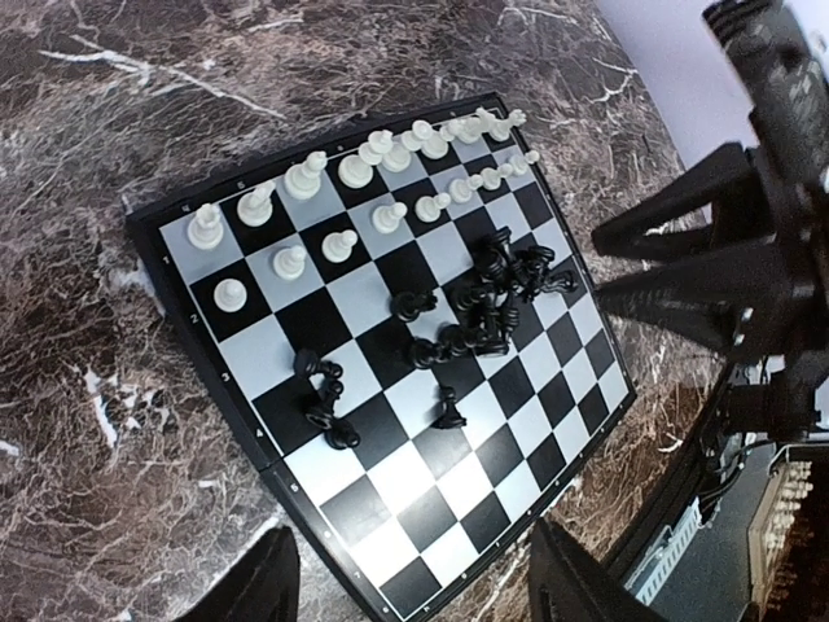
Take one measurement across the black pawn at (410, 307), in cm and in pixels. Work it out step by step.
Actual span ≈ 2.5 cm
Opposite edges: (390, 307), (435, 307)
Apparent span = 435 − 390 = 45 px
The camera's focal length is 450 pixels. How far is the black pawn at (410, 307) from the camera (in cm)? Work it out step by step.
Depth = focal length × actual span ÷ apparent span = 450 × 2.5 ÷ 45 = 25.0 cm
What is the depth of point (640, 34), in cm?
48.9
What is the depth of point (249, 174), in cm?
21.7
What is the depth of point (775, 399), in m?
0.380
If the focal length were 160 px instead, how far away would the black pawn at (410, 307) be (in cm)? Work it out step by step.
Depth = focal length × actual span ÷ apparent span = 160 × 2.5 ÷ 45 = 8.9 cm
